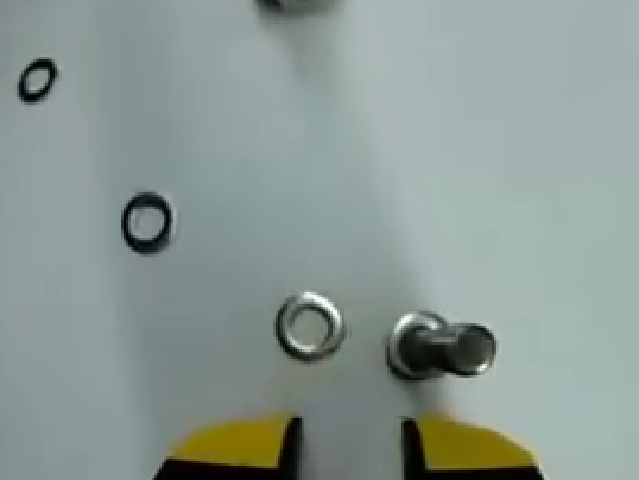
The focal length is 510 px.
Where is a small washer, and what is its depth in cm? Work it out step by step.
Position in the image: (307, 302)
Endpoints: (276, 326), (345, 326)
Size in the image = 345 − 276 = 69 px
Real size ≈ 1.9 cm
Depth = focal length × real size / size in the image = 510 × 1.9 / 69 = 14.0 cm
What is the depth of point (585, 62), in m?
0.160
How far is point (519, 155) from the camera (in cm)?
15.1
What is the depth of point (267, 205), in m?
0.149
